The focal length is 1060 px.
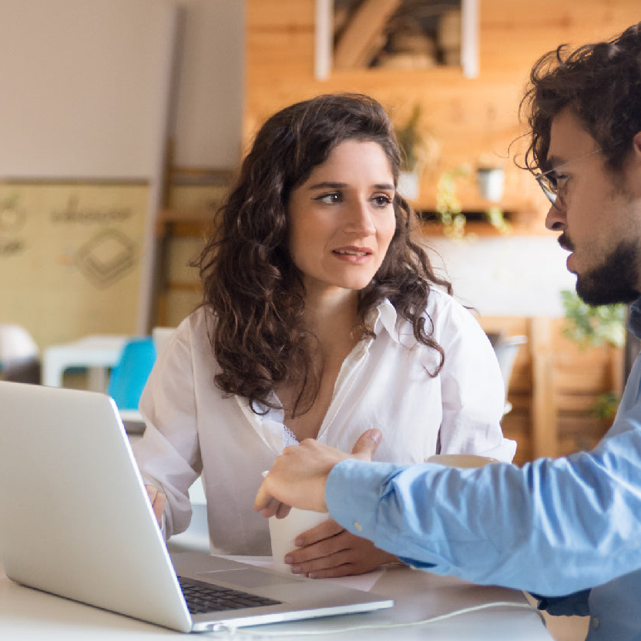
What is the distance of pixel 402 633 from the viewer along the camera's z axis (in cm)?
98

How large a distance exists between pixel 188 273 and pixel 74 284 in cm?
70

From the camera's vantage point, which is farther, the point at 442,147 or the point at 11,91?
the point at 11,91

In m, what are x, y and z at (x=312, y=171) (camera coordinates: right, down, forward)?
(-0.01, -0.23, 1.68)

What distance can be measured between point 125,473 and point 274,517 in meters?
0.31

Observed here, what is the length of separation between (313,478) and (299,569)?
0.76ft

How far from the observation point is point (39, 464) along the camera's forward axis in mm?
1029

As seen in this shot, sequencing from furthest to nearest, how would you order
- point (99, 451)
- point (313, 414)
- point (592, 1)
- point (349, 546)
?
point (592, 1)
point (313, 414)
point (349, 546)
point (99, 451)

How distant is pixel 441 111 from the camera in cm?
505

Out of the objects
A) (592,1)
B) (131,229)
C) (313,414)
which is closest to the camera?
(313,414)

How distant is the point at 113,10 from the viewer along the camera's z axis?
622cm

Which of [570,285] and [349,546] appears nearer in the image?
[349,546]

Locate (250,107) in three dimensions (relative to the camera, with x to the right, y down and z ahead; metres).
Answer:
(-0.34, -1.04, 5.24)

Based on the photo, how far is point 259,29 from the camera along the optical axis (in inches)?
204

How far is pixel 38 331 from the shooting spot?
622 cm

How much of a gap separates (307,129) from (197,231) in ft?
14.4

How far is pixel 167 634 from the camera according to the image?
0.97 m

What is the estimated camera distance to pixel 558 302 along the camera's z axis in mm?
5091

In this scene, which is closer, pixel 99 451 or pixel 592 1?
pixel 99 451

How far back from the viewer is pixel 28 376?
161 inches

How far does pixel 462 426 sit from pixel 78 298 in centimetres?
487

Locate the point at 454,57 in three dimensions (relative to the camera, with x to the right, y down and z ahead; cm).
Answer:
(63, -123, 505)

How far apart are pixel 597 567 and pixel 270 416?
78 cm
